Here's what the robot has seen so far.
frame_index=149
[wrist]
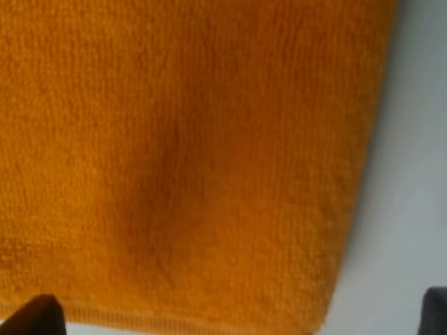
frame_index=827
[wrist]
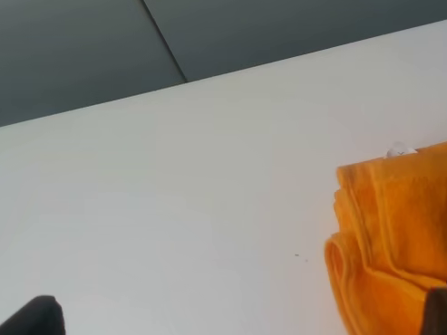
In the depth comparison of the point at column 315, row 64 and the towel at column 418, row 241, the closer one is the towel at column 418, row 241.
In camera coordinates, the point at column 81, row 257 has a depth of 48.2 centimeters.
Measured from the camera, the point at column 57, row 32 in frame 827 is 62.6 centimeters away.
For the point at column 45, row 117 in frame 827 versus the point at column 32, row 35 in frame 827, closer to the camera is the point at column 45, row 117 in frame 827.
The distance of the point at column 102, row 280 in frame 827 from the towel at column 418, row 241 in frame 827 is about 25.8 centimeters.
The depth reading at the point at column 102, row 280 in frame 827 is 47.1 centimeters.
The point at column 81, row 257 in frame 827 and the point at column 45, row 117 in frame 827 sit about 14.7 centimeters from each other.
